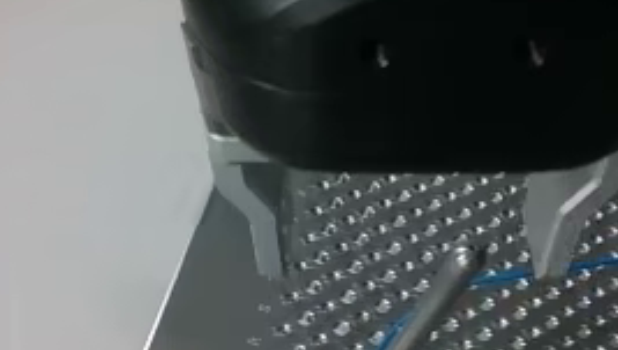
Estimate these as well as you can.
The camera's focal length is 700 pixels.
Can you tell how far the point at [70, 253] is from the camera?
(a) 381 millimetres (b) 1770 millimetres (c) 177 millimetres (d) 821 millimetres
a
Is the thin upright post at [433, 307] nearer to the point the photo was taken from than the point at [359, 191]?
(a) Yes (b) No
a
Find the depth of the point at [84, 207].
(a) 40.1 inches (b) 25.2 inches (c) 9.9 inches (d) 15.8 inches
d
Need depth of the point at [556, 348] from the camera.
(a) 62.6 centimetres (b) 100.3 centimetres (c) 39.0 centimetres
c
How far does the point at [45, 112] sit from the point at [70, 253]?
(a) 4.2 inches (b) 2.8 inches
a
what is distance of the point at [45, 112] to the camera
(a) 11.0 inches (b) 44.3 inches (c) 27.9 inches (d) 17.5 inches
d
